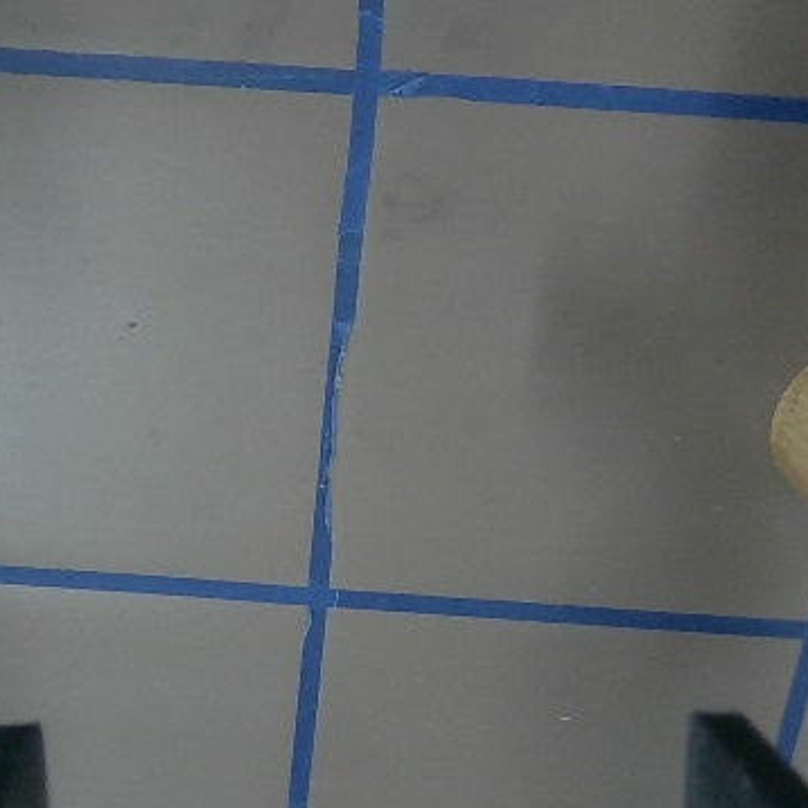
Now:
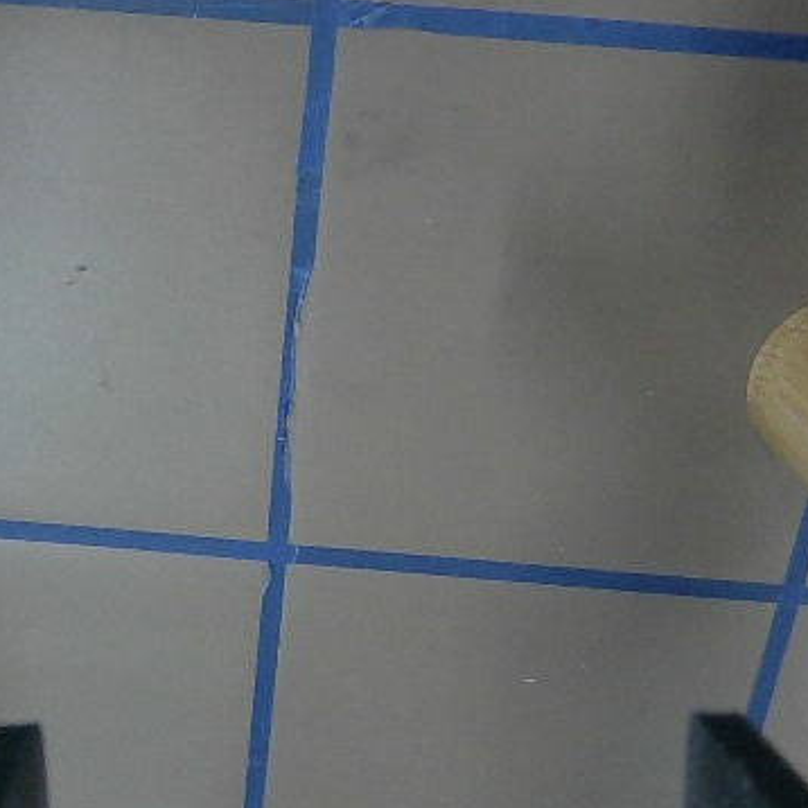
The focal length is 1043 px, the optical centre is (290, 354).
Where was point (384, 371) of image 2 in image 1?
[422, 420]
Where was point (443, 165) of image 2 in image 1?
[478, 224]
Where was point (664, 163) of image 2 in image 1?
[688, 220]
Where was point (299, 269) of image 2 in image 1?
[340, 324]
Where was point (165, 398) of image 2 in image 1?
[211, 448]
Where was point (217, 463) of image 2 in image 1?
[261, 511]
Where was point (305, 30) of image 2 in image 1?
[348, 99]
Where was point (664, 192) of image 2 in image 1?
[689, 247]
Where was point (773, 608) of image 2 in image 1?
[798, 644]
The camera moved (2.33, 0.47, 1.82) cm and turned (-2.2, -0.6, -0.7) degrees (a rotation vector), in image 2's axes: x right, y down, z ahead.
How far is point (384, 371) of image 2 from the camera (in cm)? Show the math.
In image 1: (422, 420)
Lens distortion: small
With the camera's turn undone = (422, 420) rotated by (2.2, 0.6, 0.7) degrees = (432, 382)
Shift in x = 432 - 384 = 48 px
Pixels from centre = 432 - 290 = 142 px
Depth = (focal length * move right - pixels from centre * move ahead) / shift = (1043 * 2.33 - 142 * 1.82) / 48 = (2430.19 - 258.44) / 48 = 2171.75 / 48 = 45.2 cm
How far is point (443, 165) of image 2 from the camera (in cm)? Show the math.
In image 1: (478, 224)
Lens distortion: small
With the camera's turn undone = (478, 224) rotated by (2.2, 0.6, 0.7) degrees = (492, 185)
Shift in x = 492 - 443 = 49 px
Pixels from centre = 492 - 290 = 202 px
Depth = (focal length * move right - pixels from centre * move ahead) / shift = (1043 * 2.33 - 202 * 1.82) / 49 = (2430.19 - 367.64) / 49 = 2062.55 / 49 = 42.1 cm
